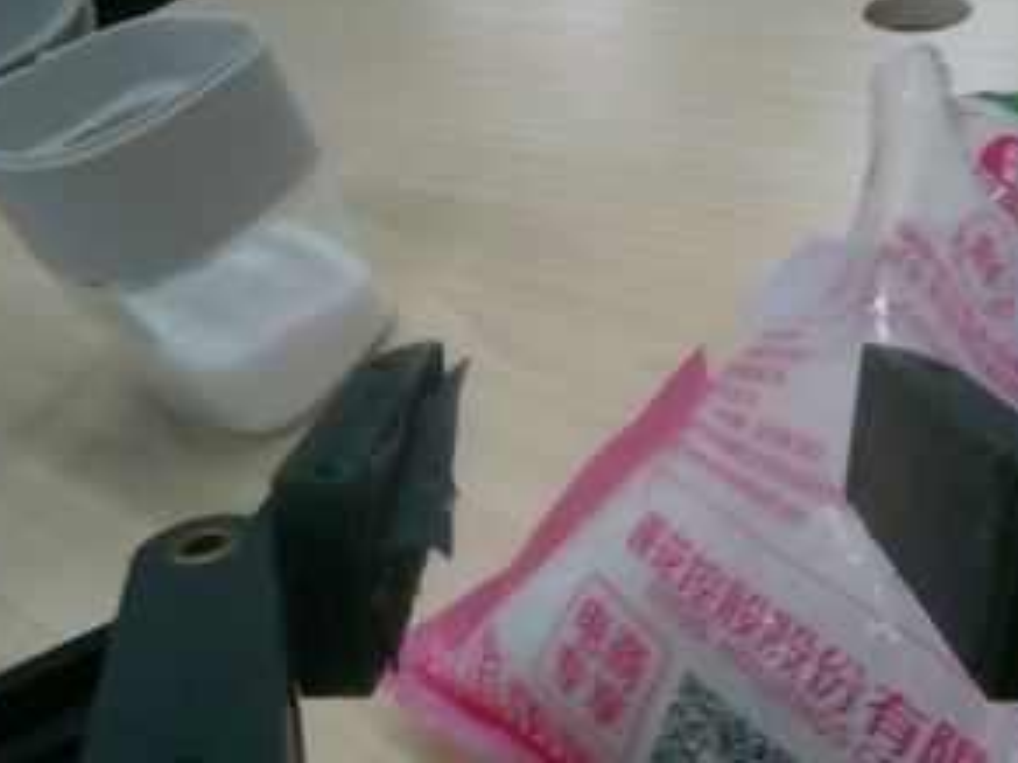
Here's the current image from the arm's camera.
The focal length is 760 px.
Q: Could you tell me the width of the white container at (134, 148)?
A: about 7.5 cm
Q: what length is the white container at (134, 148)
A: about 12.5 cm
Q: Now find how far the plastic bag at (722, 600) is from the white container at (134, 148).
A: about 15.9 cm
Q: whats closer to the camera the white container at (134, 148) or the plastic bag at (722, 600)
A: the plastic bag
